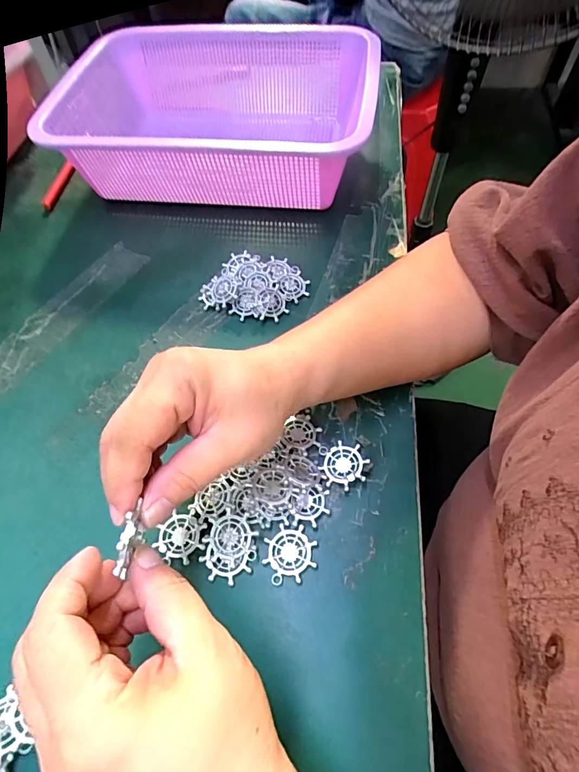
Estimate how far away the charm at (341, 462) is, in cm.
27.9
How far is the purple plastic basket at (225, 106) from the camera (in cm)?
43.1
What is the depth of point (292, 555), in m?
0.253
